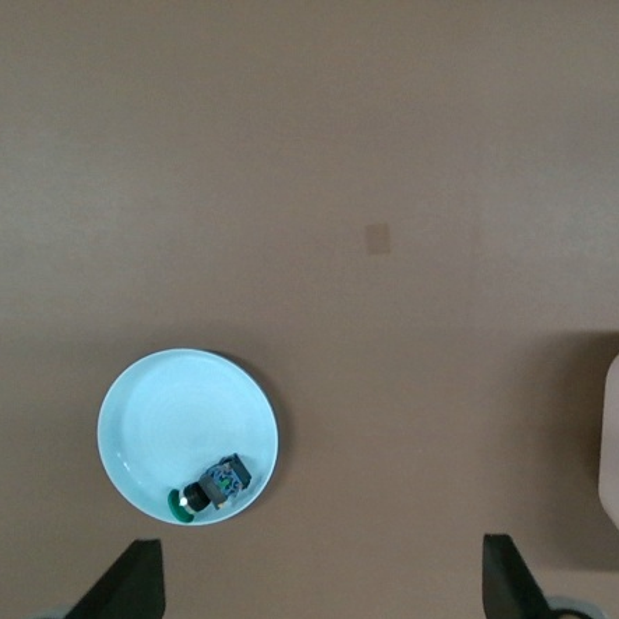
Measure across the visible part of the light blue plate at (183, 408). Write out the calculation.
Real size ≈ 18.4 cm
Edges: (98, 437), (277, 437)
Size in the image = 277 − 98 = 179 px
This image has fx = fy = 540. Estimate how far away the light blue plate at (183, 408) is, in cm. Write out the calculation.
Depth = focal length × real size ÷ size in the image = 540 × 18.4 ÷ 179 = 55.5 cm
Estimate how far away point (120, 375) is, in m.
0.562
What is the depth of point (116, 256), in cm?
54.7
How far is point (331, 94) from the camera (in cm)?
52.1
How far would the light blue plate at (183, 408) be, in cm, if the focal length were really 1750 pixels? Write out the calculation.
Depth = focal length × real size ÷ size in the image = 1750 × 18.4 ÷ 179 = 179.9 cm
